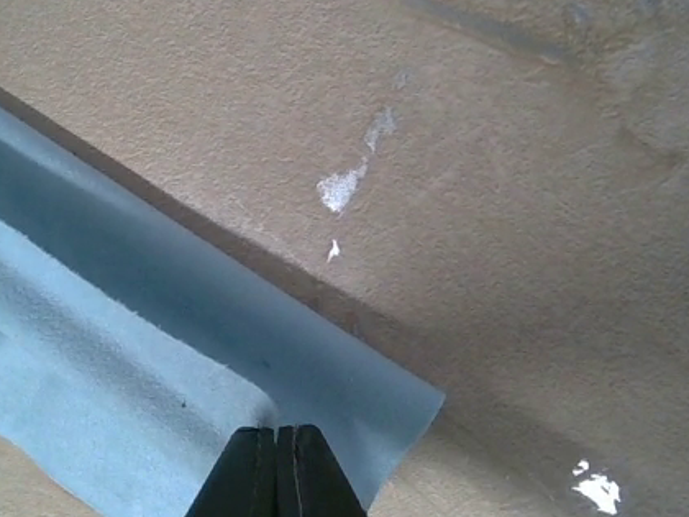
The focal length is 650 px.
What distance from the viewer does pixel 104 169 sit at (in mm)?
118

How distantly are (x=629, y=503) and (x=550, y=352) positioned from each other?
0.087 feet

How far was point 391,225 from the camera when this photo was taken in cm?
10.4

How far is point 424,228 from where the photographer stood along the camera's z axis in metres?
0.10

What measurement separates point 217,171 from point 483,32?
0.160 feet

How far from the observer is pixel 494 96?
0.10 m

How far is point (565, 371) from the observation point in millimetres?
102

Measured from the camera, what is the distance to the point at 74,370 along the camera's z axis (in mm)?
127

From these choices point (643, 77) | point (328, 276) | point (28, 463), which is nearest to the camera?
point (643, 77)

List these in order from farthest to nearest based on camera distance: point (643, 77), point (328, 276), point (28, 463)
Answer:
point (28, 463), point (328, 276), point (643, 77)

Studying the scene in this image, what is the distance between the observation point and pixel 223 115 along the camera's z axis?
0.11 meters

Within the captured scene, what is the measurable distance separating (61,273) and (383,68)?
0.237 feet

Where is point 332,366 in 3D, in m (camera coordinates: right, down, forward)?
(-0.002, 0.018, 0.111)

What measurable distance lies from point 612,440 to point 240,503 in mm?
61

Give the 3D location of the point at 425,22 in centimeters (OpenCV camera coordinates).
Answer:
(1.2, -3.5, 9.6)

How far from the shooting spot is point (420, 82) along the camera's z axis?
9.8cm

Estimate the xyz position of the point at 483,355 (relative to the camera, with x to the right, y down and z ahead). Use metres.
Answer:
(0.022, 0.015, 0.105)

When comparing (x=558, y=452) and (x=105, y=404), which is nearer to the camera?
(x=558, y=452)

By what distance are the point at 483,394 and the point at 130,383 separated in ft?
0.21

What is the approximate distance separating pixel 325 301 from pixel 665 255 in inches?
2.02

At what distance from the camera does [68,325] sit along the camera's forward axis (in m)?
0.12

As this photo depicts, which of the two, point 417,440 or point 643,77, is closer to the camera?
point 643,77
